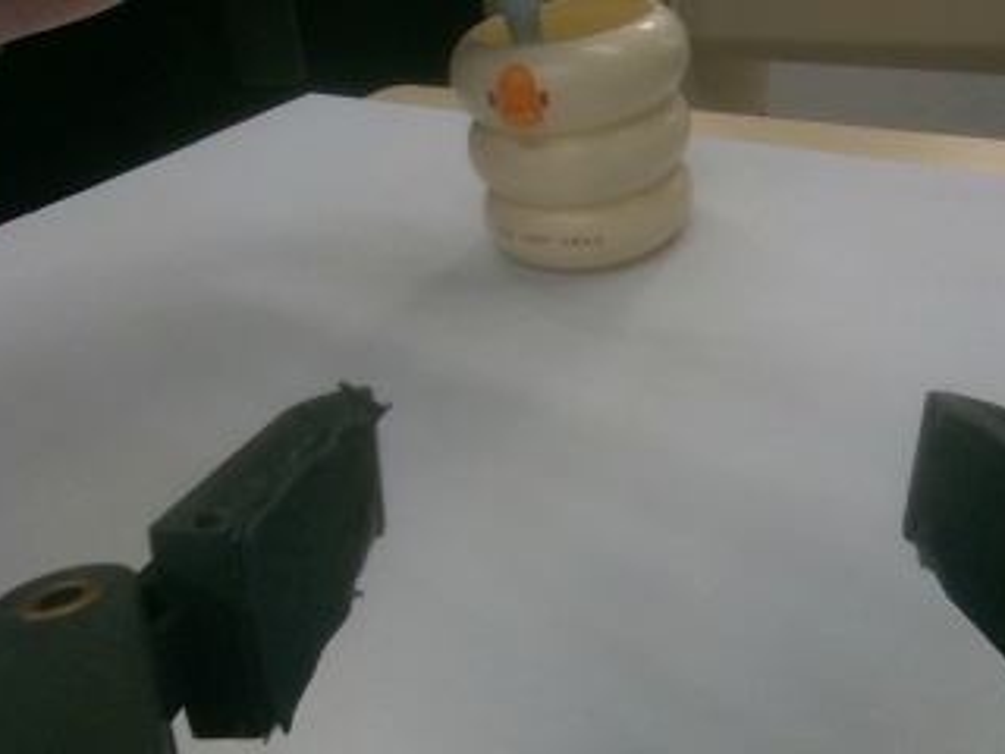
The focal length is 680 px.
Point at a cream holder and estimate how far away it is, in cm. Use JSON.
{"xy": [573, 102], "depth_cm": 26.6}
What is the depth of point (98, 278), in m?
0.375
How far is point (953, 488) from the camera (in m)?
0.088
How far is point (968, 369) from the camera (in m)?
0.240
